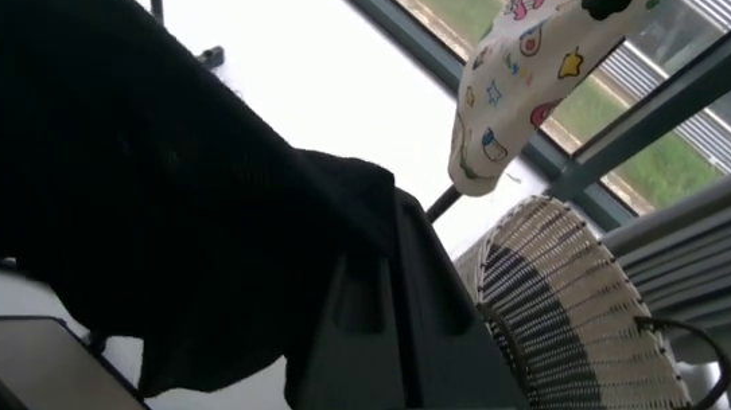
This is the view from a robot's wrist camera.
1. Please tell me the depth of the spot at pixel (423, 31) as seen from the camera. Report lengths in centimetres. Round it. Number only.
149
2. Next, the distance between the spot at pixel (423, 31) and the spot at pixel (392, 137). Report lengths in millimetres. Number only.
450
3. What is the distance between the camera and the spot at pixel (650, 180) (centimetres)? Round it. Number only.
131
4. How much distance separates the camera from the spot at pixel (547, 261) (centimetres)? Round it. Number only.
83
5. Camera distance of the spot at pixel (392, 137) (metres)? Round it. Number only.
1.29
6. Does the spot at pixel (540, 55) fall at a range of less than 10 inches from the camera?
No.
